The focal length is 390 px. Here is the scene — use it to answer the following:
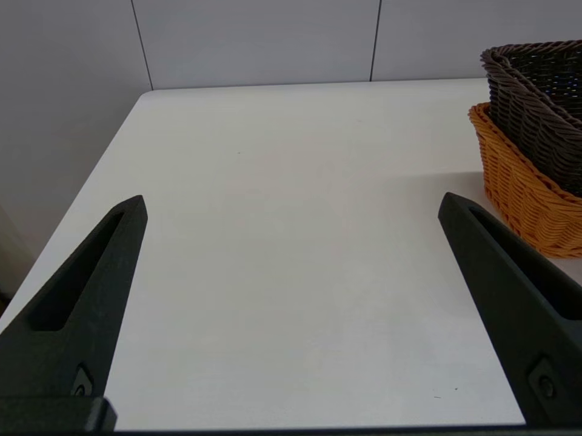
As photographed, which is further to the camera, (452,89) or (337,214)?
(452,89)

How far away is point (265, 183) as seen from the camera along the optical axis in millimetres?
481

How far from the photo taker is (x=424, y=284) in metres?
0.36

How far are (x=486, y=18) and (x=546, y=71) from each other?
30.6 centimetres

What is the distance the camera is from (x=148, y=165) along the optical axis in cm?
50.8

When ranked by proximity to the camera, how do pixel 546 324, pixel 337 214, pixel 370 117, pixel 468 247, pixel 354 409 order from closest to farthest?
1. pixel 546 324
2. pixel 468 247
3. pixel 354 409
4. pixel 337 214
5. pixel 370 117

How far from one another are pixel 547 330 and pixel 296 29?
26.45 inches

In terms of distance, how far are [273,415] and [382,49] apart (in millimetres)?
631

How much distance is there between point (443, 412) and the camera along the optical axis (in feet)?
0.90

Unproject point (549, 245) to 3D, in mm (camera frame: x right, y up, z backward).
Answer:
(230, -25, -359)

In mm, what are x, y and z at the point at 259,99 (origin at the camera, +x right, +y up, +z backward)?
(-55, 201, -664)

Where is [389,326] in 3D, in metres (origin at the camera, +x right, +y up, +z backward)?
(0.081, -0.090, -0.327)

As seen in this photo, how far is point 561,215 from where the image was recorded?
319mm

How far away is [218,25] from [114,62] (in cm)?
19.3

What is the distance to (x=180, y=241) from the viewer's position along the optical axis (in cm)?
40.1

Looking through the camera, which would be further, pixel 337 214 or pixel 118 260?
pixel 337 214

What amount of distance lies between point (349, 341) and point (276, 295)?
75 mm

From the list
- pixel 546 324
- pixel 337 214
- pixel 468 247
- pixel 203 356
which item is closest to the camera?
pixel 546 324

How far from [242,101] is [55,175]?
1.481 feet

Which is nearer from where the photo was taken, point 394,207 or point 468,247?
point 468,247

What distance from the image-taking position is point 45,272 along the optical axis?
0.36 m

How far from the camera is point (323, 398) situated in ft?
0.91

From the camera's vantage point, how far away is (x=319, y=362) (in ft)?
0.99
